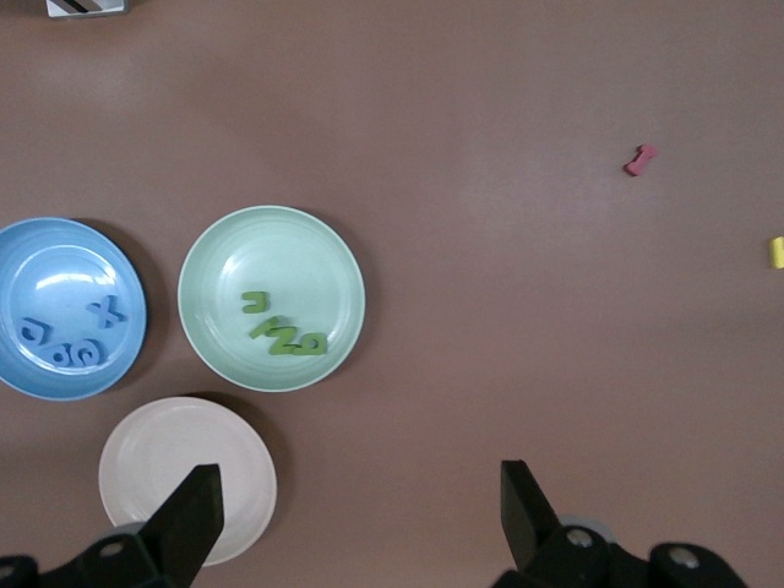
By how much, and which way, is the green plate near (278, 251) off to the side of the gripper? Report lengths in mm. Return JSON. Positive means left. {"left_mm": 112}
depth from camera for the green plate
Report lengths in mm. Return JSON. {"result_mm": 515}
Compute the up-down displacement of the green plate from the gripper's pointing axis in the end effector's frame. Report lengths in mm. Return JSON. Count down as positive. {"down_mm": -66}
